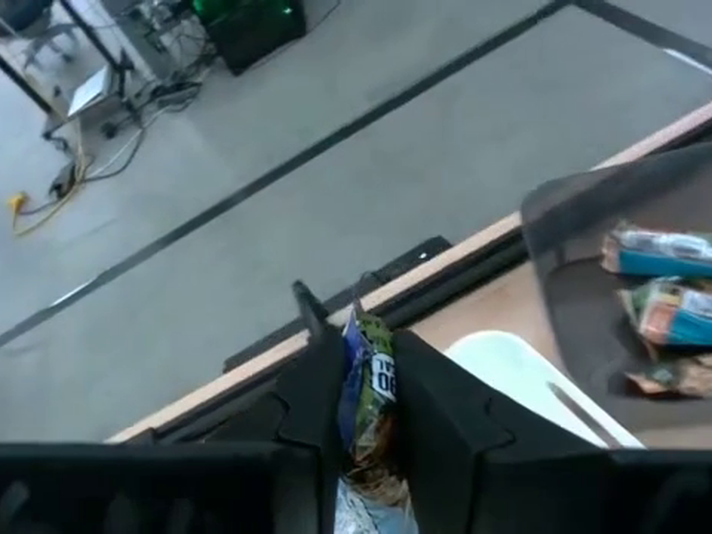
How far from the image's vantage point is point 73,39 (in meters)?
2.808

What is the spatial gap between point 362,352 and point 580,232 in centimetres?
31.2

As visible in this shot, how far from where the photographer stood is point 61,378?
67.70 inches

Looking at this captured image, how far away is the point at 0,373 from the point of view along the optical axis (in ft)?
6.107

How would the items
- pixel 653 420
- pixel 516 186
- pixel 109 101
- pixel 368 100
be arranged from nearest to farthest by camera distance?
pixel 653 420
pixel 516 186
pixel 368 100
pixel 109 101

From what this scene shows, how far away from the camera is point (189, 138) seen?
2358 millimetres

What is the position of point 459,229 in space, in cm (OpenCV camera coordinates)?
(31.1, -11.5, 148.9)

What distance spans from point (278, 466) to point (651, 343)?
1.053 feet

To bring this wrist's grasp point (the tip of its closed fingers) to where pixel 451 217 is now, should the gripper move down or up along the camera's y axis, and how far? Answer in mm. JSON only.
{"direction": "up", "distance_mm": 175}

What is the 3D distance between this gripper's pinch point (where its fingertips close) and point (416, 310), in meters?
0.259

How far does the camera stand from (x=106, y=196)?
232.0 cm

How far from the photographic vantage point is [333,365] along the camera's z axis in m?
0.085

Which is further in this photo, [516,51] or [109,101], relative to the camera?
[109,101]

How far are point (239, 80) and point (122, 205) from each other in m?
0.890

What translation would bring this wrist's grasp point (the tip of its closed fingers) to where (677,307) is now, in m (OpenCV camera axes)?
(0.177, 0.003, 0.169)

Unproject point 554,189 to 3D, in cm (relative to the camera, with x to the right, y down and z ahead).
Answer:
(12.3, -4.9, 30.8)

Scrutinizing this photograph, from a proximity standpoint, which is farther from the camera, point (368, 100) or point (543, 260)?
point (368, 100)

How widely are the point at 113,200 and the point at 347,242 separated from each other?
135.9 cm

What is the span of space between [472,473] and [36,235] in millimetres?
2833

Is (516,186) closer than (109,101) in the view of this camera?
Yes

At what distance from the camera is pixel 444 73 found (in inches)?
76.90

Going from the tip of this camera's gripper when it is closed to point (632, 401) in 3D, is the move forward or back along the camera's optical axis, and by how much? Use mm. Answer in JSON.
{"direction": "forward", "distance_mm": 168}

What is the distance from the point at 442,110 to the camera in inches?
71.92

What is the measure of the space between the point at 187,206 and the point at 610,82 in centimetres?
165.1

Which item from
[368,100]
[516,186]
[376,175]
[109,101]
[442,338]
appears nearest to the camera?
[442,338]

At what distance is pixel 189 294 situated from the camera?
1736 mm

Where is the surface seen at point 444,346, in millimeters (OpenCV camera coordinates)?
(63, 58, 354)
